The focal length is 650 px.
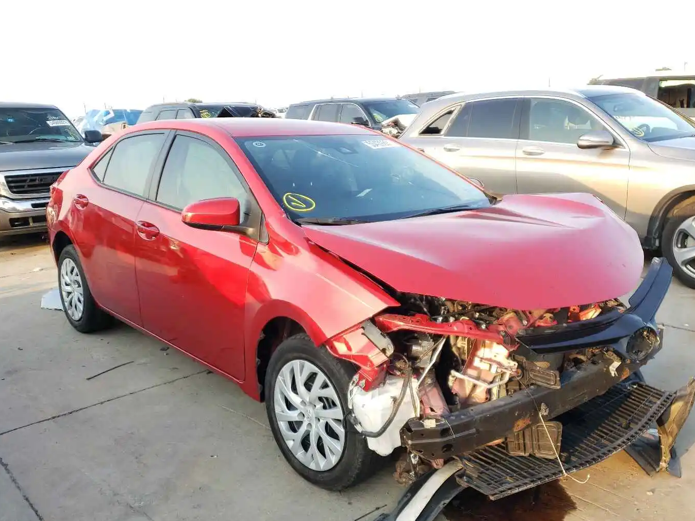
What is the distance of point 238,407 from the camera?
4.02 m

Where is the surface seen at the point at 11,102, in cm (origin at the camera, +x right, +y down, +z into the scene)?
(-510, -239, 1000)

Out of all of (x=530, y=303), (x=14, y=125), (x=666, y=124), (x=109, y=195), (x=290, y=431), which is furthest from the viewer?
(x=14, y=125)

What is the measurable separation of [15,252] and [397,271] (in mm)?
7660

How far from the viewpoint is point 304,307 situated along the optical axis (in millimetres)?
2929

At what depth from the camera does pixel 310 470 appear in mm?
3106

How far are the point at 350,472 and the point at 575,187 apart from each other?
15.0ft

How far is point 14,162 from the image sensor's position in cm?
854

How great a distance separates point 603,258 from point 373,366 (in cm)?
122

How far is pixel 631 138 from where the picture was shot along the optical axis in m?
6.28

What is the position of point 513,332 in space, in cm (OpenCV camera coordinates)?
(68, 30, 265)

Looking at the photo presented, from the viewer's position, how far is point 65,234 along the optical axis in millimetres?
5296

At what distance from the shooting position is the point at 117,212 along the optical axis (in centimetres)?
443

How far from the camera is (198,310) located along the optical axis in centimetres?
372

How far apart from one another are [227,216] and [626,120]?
4882 millimetres

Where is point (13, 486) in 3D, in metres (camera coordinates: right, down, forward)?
(-1.67, 1.13, 3.28)

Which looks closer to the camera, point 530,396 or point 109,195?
point 530,396

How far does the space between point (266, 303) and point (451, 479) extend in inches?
46.8

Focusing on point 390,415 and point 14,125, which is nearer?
point 390,415

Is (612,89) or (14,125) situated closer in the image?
(612,89)

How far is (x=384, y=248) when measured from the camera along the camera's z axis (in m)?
2.86

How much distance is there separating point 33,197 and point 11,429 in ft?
18.0

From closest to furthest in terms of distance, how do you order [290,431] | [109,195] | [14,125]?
[290,431] → [109,195] → [14,125]
